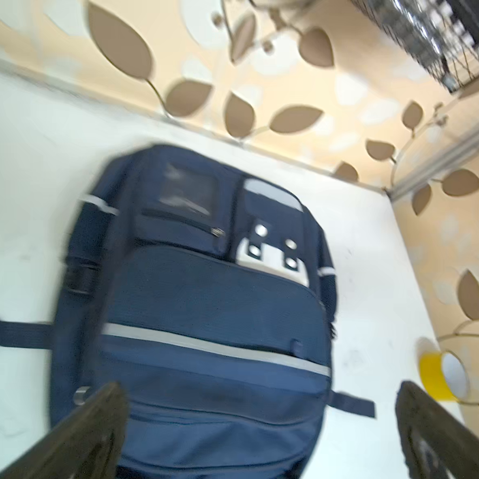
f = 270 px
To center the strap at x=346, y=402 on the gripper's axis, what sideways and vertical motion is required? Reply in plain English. Aligning the claw with the strap at x=346, y=402 in the tool frame takes 138 mm right and 338 mm down.
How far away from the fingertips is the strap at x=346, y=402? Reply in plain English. The strap at x=346, y=402 sits 430 mm from the gripper's fingertips.
